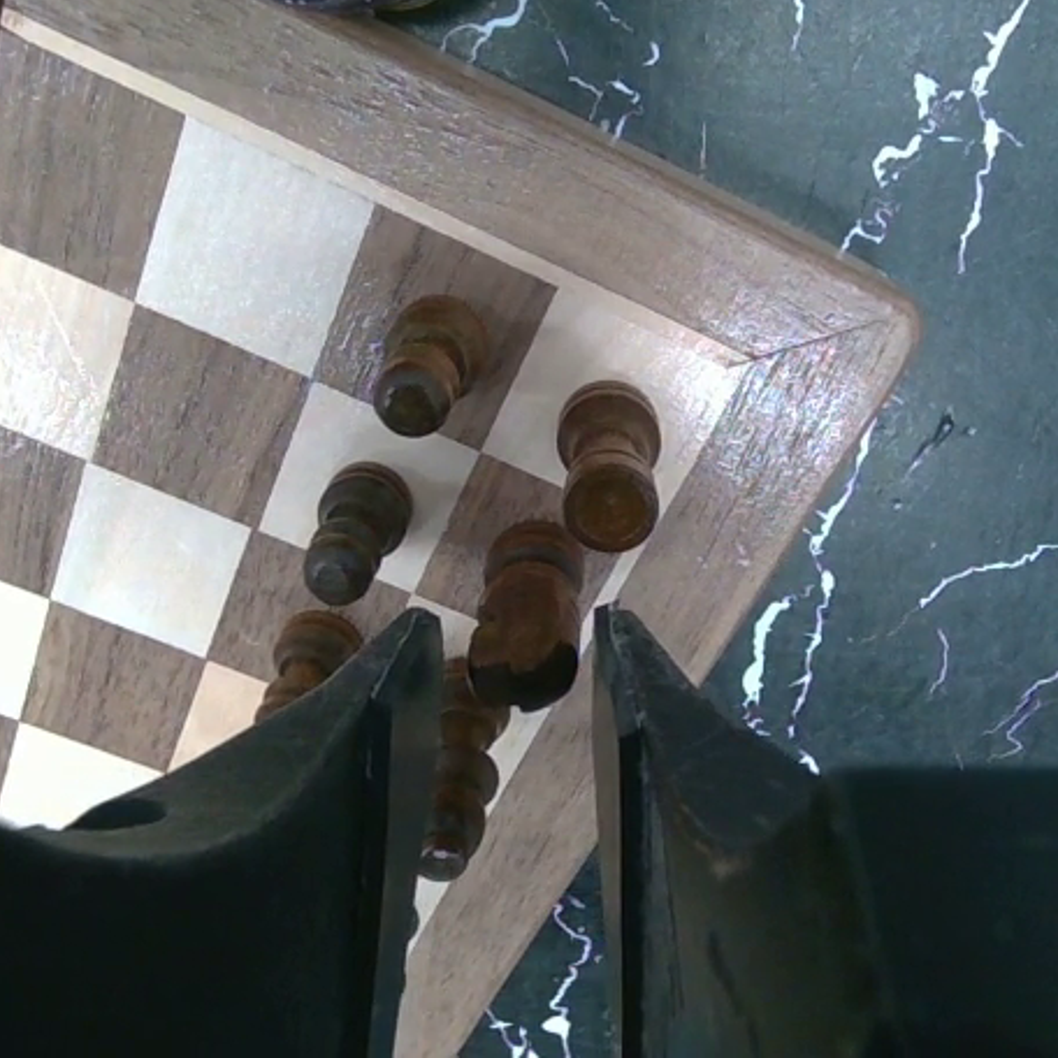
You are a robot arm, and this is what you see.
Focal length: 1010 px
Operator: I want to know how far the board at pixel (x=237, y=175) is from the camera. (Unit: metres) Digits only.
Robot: 0.149
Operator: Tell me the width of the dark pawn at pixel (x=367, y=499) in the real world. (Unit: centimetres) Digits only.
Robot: 1.2
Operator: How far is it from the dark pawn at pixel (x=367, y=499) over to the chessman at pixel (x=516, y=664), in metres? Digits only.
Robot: 0.040
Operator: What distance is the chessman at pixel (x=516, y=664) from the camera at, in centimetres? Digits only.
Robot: 14.3
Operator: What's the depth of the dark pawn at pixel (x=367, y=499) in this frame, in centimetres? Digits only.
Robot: 16.3
